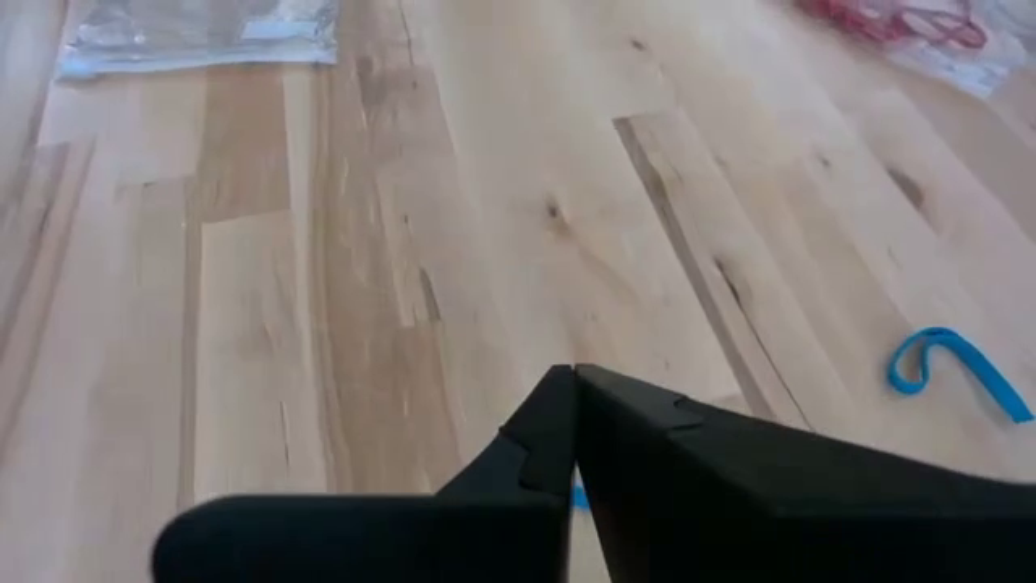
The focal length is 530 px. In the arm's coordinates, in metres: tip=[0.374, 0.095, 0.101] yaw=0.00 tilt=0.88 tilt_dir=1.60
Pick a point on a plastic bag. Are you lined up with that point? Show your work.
Plastic bag: pixel (138, 34)
Going straight down, the gripper lands at: (558, 481)
Error right in the image ≈ -0.253 m
Error up in the image ≈ 0.264 m
Image right, in the arm's axes = (cos(yaw), sin(yaw)) = (cos(0.00), sin(0.00)) = (1.000, 0.000)
Image up, in the arm's axes = (-sin(yaw), cos(yaw)) = (0.000, 1.000)
Move = error right × image right + error up × image up = -0.253 × (1.000, 0.000) + 0.264 × (0.000, 1.000) = (-0.253, 0.264) m
Goal = tip + move = (0.374, 0.095) + (-0.253, 0.264) = (0.121, 0.359) m
Length of the move = √((-0.253)² + 0.264²) = 0.366 m
Lined up (within 0.02 m)? 0.366 ≥ 0.02, so no
